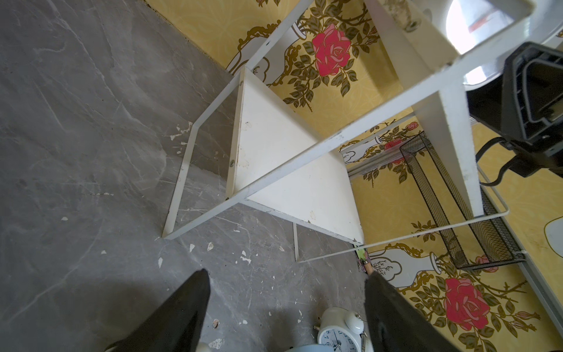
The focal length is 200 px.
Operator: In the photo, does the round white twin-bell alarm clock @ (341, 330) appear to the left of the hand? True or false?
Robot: False.
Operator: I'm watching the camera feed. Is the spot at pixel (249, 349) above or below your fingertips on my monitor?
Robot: In the camera image, the spot at pixel (249, 349) is below the fingertips.
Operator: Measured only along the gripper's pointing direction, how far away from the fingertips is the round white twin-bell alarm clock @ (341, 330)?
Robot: The round white twin-bell alarm clock @ (341, 330): 137 millimeters.
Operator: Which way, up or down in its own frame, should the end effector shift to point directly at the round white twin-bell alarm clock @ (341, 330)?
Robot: In the gripper's own frame, pointing straight at the round white twin-bell alarm clock @ (341, 330) requires the gripper to move down.
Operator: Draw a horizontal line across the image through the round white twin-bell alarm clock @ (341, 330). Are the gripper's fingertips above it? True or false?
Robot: True.
